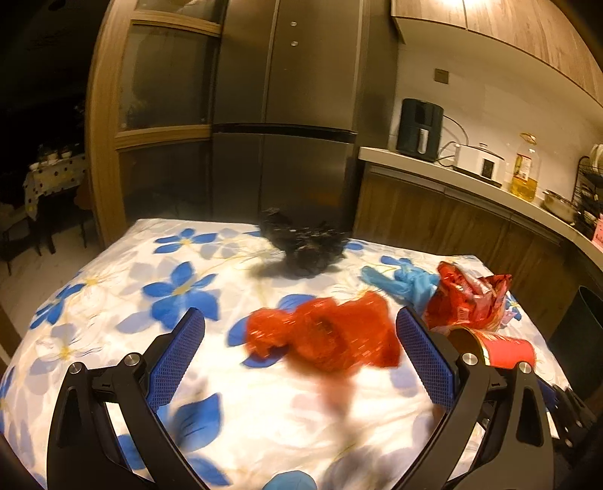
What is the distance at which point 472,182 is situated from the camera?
0.620 m

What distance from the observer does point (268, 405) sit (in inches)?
5.59

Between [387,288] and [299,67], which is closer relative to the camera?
[387,288]

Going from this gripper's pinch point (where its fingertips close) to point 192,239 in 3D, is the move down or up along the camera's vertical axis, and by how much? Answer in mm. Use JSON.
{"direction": "up", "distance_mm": 47}

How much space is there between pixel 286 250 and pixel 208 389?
7.12 inches

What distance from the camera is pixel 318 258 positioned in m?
0.285

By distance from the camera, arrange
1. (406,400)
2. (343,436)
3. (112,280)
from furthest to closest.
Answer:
1. (112,280)
2. (406,400)
3. (343,436)

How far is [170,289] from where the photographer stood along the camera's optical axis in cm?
23.3

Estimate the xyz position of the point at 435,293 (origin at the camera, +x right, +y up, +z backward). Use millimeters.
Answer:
(140, -48, -209)

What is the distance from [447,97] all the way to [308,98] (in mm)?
893

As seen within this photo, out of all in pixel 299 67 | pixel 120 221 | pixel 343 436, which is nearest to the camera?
pixel 343 436

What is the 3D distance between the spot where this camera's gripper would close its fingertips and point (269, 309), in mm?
72

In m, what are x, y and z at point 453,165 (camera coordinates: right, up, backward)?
(0.741, 0.390, -0.893)

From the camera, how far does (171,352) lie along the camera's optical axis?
0.073 m

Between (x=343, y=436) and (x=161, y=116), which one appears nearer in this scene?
(x=343, y=436)

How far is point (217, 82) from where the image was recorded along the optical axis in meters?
0.869

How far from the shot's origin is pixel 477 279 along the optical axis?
187 millimetres

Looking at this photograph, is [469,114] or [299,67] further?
[469,114]

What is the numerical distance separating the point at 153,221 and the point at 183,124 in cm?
84.1

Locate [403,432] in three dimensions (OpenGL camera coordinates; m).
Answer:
(0.080, -0.142, -0.122)

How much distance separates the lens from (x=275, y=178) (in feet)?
2.947

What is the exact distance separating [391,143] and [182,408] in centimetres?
139.7

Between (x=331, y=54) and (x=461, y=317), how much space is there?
831mm

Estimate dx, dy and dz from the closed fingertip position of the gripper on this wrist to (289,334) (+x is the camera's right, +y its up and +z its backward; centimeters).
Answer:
(-0.8, -3.4, -4.4)

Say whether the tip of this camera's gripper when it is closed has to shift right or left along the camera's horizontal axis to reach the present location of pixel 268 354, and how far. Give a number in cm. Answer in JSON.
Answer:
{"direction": "left", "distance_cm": 2.6}

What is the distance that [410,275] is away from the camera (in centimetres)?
28.7

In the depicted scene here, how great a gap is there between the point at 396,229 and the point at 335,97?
0.539 m
